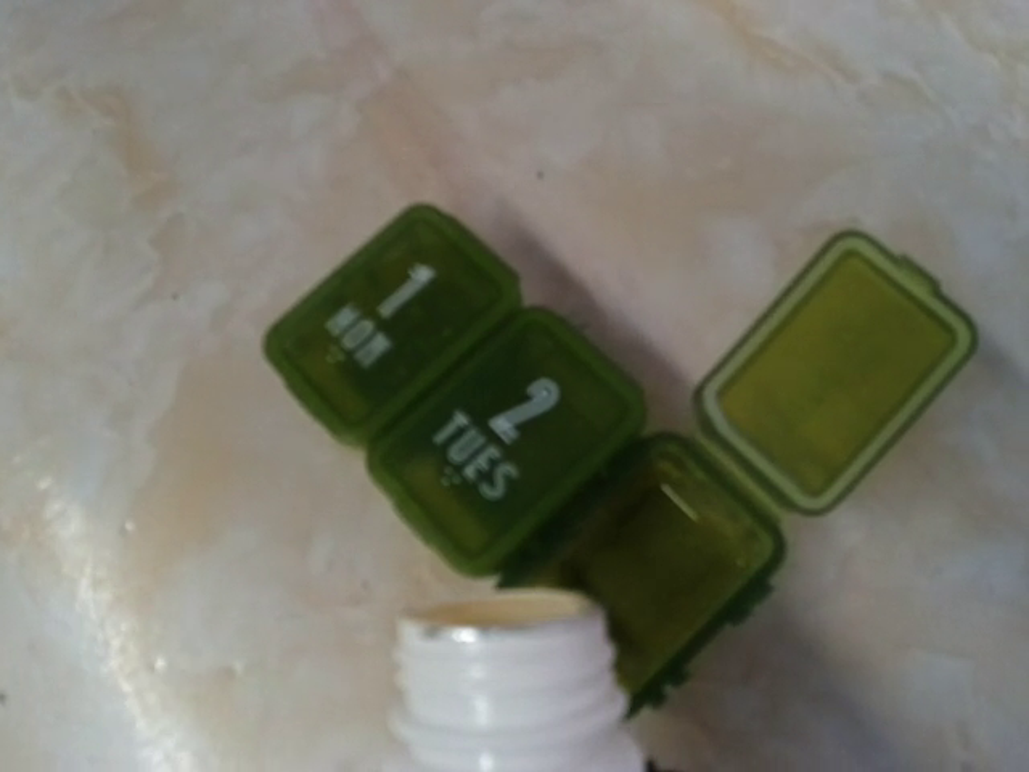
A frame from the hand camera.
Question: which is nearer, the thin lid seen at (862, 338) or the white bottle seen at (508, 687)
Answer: the white bottle

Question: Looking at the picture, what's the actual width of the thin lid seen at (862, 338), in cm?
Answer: approximately 2.8 centimeters

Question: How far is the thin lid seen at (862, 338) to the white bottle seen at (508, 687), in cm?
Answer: approximately 8.1 centimeters

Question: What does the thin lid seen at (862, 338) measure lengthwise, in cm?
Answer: approximately 4.3 centimeters

